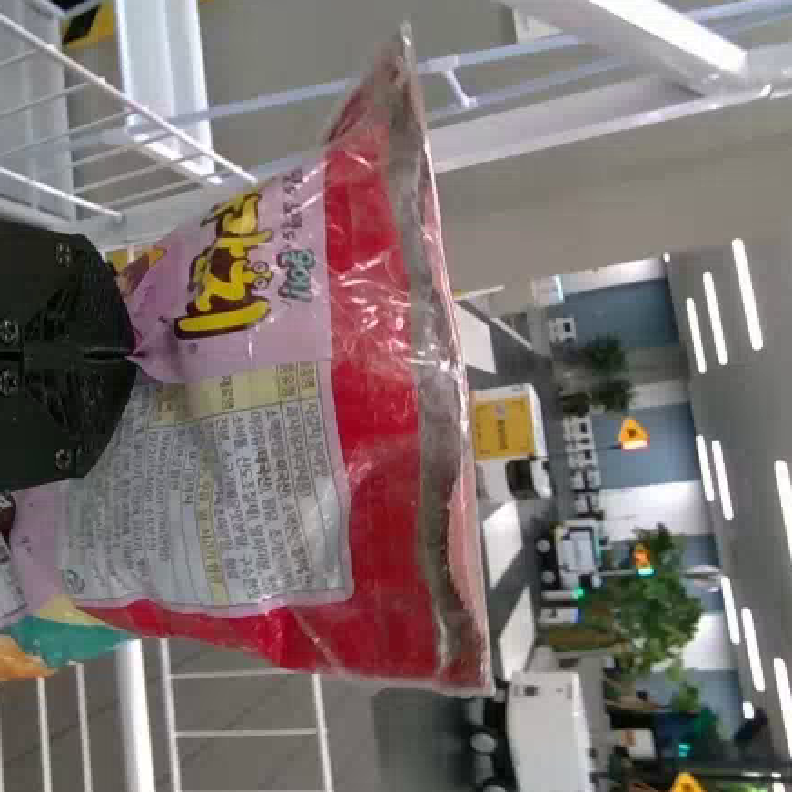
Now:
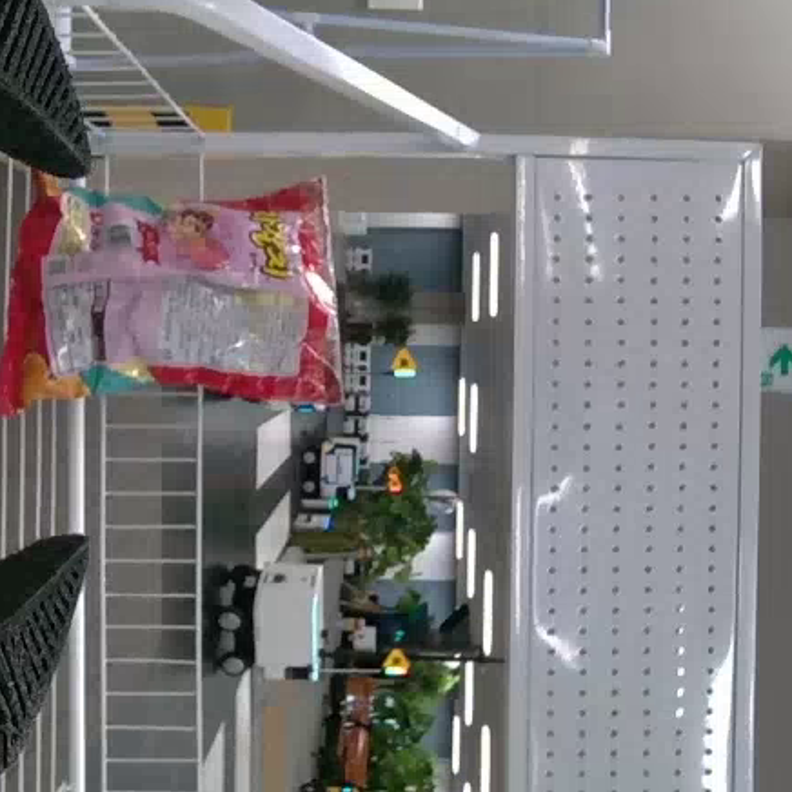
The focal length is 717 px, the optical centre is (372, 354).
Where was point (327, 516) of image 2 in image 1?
[574, 609]
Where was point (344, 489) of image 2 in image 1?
[587, 577]
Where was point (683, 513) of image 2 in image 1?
out of view
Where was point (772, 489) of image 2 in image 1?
out of view
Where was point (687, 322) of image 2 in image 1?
out of view
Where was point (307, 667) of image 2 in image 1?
out of view
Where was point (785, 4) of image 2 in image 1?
out of view
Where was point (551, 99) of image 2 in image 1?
hidden
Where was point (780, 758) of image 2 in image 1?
out of view
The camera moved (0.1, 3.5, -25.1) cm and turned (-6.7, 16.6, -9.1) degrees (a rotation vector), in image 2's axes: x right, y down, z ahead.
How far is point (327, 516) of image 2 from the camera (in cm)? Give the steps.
Match in image 1: (574, 609)
Lens distortion: small
With the camera's turn undone = (574, 609) rotated by (6.7, -16.6, 9.1) degrees = (325, 522)
Parallax in y = 522 - 516 = 6 px, too small to triangulate
Estimated depth ~ 863.4 cm
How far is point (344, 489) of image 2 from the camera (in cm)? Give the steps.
Match in image 1: (587, 577)
Lens distortion: small
With the camera's turn undone = (587, 577) rotated by (6.7, -16.6, 9.1) degrees = (342, 495)
Parallax in y = 495 - 489 = 6 px, too small to triangulate
Estimated depth ~ 887.7 cm
